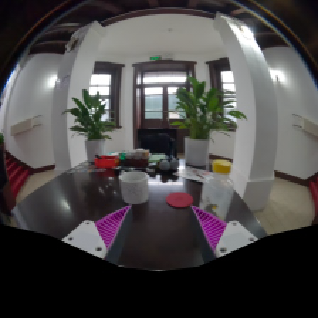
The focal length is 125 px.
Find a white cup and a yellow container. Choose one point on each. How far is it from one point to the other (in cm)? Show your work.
White cup: at (134, 186), depth ~ 34.4 cm
Yellow container: at (222, 166), depth ~ 20.5 cm
Gap in the image plane ~ 19.7 cm
Depth gap = 34.4 - 20.5 = 13.9 cm
Distance = sqrt(gap in the image plane**2 + depth gap**2) = sqrt(19.7**2 + 13.9**2) = 24.1 cm
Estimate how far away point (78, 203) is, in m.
0.33
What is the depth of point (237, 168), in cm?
131.2
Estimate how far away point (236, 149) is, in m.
1.34
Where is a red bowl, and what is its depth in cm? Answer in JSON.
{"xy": [107, 162], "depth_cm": 66.2}
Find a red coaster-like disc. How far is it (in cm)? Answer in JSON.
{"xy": [179, 200], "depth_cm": 37.9}
